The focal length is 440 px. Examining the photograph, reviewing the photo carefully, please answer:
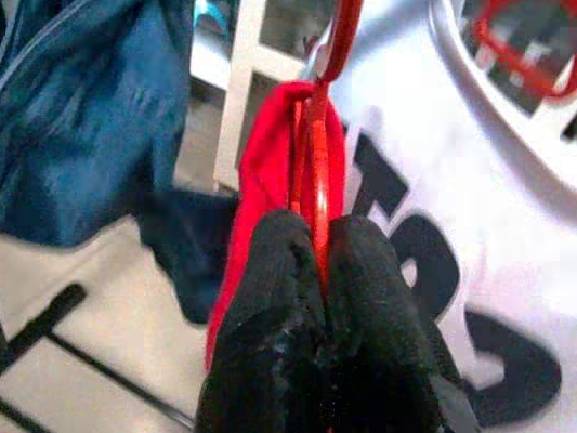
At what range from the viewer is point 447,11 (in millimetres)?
249

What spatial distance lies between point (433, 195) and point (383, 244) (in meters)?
0.183

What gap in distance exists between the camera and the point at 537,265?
21.3cm

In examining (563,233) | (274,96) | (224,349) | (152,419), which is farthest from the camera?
(152,419)

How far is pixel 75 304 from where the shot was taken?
3.100 feet

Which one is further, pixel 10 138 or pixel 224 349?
pixel 10 138

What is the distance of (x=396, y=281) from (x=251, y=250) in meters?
0.025

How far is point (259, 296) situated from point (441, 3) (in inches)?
9.82

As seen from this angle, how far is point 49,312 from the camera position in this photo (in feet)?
2.964

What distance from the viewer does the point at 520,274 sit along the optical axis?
0.714 feet

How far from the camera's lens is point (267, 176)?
0.473ft

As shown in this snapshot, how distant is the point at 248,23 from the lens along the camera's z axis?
1.012m

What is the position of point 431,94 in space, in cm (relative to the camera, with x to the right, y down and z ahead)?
(8.6, -7.4, 26.0)

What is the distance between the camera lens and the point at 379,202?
27.8 centimetres

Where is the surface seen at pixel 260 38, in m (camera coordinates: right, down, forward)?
(-0.069, -0.429, 1.027)

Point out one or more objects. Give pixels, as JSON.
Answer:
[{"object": "red hanger", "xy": [317, 155]}]

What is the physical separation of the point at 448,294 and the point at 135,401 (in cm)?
76.1

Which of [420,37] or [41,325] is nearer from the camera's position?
[420,37]
